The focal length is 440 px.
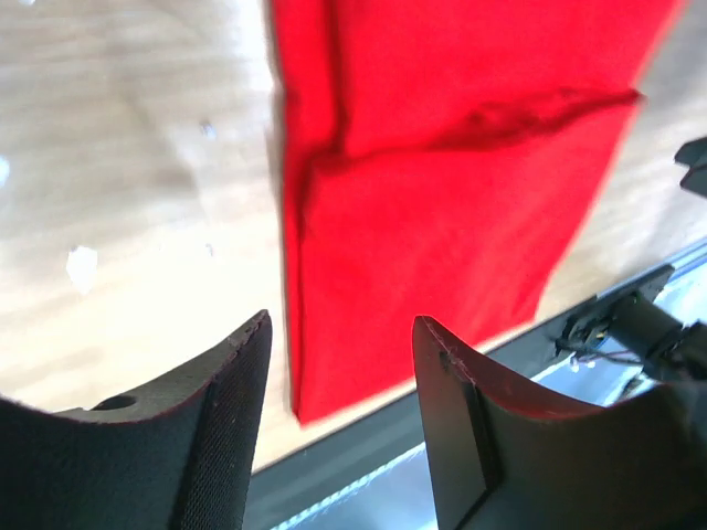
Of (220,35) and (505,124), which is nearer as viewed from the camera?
(220,35)

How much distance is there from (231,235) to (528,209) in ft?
0.606

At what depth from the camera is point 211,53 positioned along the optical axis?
0.145m

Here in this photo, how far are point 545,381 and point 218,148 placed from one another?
539 mm

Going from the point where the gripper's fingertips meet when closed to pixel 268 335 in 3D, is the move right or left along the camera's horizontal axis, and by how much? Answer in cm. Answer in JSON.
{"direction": "left", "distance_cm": 2.5}

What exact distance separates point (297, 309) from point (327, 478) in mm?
233

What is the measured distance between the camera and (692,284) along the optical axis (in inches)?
26.66

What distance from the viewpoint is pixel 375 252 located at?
22.9 centimetres

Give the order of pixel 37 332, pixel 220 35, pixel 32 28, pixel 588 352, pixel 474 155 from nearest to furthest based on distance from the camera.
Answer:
1. pixel 32 28
2. pixel 220 35
3. pixel 37 332
4. pixel 474 155
5. pixel 588 352

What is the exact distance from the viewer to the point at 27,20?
0.117 meters

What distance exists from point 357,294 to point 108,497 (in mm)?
197

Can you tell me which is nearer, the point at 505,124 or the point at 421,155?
the point at 421,155

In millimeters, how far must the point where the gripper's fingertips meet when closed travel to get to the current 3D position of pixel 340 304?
94

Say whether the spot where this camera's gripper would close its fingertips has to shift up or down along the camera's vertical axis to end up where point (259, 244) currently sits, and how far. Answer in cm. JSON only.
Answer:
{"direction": "up", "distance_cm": 2.9}

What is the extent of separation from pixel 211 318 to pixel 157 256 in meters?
0.047

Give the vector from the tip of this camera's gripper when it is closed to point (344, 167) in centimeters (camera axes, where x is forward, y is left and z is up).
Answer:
(3.0, 0.1, 6.0)

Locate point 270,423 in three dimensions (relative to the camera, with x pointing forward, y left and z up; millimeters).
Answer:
(298, 58, -107)

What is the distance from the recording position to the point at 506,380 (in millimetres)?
88

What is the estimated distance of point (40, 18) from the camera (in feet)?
0.388

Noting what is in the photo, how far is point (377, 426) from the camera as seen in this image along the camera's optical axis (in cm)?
38.5

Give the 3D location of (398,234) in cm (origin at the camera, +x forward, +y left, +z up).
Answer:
(22.6, -2.3, 1.7)

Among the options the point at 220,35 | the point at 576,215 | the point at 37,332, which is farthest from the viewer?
the point at 576,215

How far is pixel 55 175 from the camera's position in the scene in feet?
0.465

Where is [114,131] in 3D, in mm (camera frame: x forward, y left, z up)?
(144, 80, 45)

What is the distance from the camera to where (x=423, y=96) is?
182 mm

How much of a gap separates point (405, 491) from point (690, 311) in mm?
607

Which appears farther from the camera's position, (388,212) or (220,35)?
(388,212)
